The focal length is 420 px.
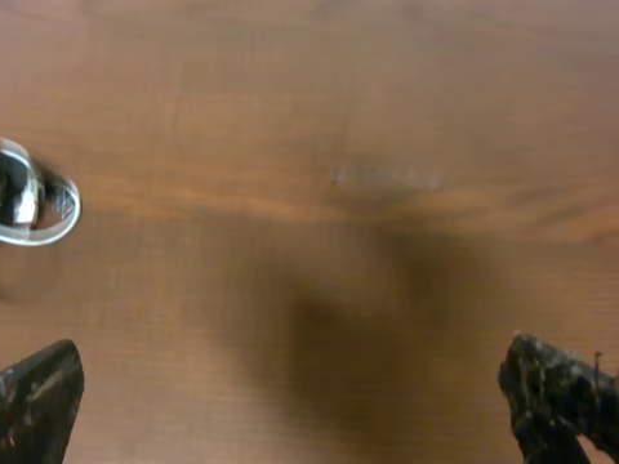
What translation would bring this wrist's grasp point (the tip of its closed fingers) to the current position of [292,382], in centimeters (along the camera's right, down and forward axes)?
(-0.4, 5.1, 14.4)

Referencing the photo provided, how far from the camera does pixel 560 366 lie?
80 millimetres

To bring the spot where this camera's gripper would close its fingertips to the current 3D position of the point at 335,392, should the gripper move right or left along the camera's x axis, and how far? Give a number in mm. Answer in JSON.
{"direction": "right", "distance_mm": 20}

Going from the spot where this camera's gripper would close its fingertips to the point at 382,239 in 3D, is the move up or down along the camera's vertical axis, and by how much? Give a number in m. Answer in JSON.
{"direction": "up", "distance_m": 0.030}

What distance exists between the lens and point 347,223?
29.6 centimetres

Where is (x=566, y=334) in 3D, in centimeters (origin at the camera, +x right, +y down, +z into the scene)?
(15.9, 6.3, 26.7)

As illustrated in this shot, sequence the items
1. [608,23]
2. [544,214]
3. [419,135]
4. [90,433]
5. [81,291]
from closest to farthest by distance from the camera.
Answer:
[90,433], [81,291], [544,214], [419,135], [608,23]

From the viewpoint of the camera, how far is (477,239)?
0.977 feet

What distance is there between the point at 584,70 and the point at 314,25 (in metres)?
0.258

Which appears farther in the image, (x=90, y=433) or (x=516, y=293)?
(x=516, y=293)

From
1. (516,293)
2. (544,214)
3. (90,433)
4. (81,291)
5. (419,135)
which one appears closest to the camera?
(90,433)

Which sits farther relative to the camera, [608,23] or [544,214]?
[608,23]

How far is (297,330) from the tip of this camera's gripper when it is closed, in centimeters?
16.2

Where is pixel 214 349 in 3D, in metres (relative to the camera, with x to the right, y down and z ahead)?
(-0.056, 0.070, 0.244)

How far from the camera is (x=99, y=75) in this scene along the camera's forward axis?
35.3 centimetres

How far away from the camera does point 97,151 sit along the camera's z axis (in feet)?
1.019

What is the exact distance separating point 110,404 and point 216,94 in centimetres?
24.8

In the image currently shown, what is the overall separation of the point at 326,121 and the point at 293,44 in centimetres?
10.3

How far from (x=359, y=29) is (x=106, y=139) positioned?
0.260m

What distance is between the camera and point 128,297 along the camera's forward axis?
0.256m

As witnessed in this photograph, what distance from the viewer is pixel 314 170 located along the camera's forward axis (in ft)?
1.039

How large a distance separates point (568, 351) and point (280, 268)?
0.183 metres

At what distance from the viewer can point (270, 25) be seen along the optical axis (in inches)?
15.90

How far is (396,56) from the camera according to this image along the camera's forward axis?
39.3 cm

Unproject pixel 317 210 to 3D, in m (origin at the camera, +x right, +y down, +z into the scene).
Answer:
(0.005, -0.015, 0.299)

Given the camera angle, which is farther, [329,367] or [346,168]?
[346,168]

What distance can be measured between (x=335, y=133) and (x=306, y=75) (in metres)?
0.072
